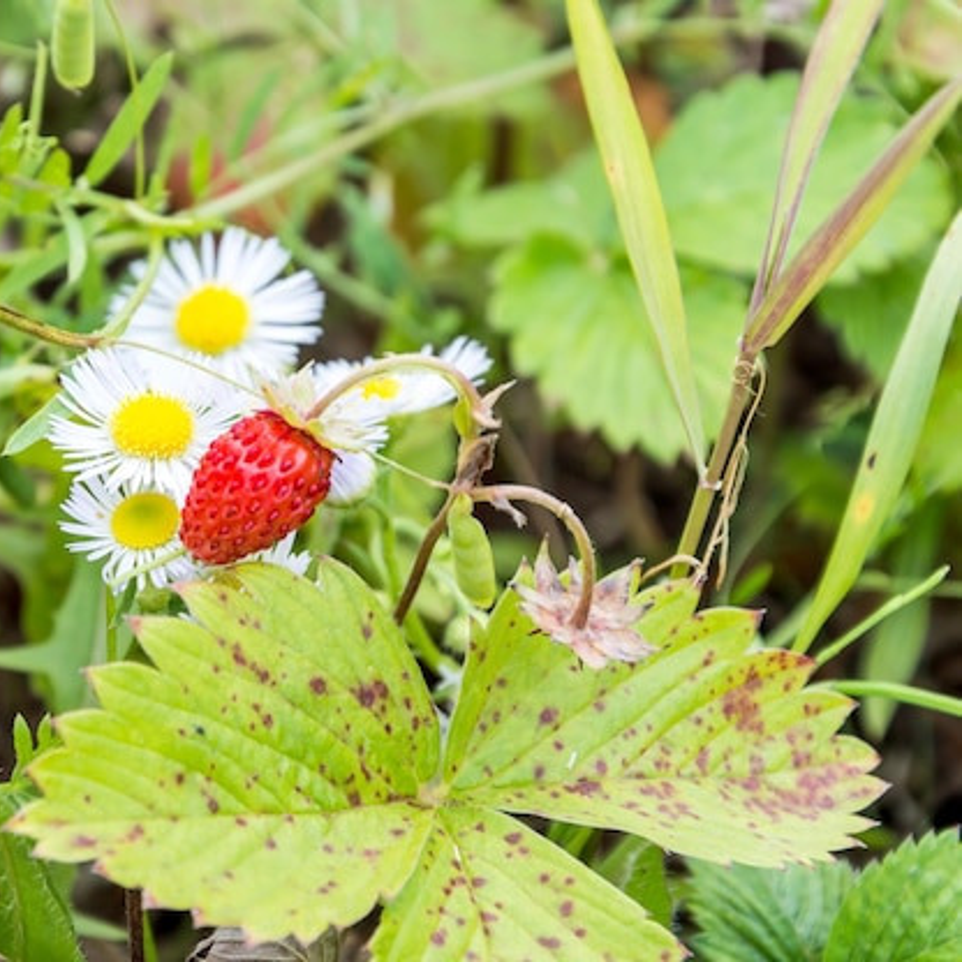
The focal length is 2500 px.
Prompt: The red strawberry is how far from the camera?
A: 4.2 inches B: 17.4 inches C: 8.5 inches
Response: C

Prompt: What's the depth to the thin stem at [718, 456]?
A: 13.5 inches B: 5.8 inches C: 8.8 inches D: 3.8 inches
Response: C

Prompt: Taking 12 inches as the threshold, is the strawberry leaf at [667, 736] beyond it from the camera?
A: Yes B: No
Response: B

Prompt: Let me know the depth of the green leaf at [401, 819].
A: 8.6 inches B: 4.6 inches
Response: A

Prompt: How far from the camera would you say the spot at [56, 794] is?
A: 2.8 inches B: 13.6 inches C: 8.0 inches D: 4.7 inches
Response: C

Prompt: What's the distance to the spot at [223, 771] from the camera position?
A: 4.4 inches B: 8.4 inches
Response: B

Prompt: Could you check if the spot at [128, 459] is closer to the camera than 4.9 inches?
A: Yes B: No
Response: B

